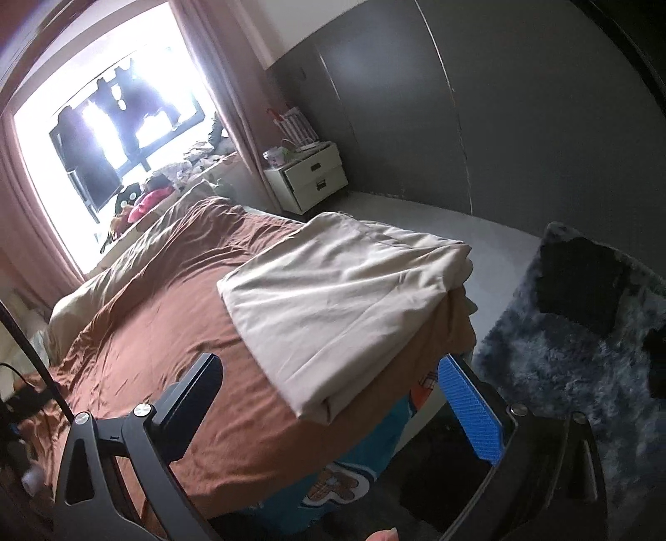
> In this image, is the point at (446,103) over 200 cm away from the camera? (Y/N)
N
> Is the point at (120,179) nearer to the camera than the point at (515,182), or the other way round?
the point at (515,182)
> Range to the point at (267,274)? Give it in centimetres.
49.6 cm
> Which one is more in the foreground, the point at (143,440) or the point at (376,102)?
the point at (143,440)
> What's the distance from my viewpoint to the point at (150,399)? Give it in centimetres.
39.2 cm
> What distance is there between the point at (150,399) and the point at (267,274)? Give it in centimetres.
36.2 cm
